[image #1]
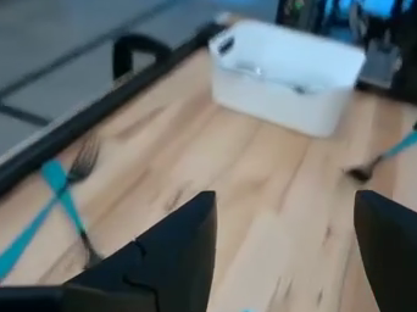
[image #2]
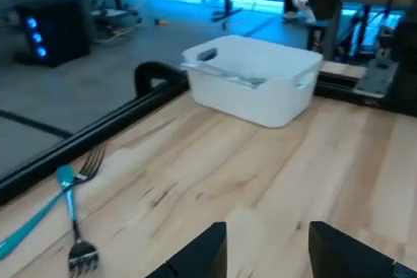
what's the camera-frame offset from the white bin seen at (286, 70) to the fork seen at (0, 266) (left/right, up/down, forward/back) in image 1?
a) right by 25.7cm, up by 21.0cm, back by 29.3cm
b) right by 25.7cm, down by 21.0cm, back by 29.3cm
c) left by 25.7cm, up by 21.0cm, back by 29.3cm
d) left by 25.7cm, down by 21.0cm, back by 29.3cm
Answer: d)
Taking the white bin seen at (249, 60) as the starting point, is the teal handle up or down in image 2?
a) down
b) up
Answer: a)
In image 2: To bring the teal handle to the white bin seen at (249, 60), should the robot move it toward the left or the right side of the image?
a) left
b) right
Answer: b)
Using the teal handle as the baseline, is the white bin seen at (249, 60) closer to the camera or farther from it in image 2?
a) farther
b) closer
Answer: a)
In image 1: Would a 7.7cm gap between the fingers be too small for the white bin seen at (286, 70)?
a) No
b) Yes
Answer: b)
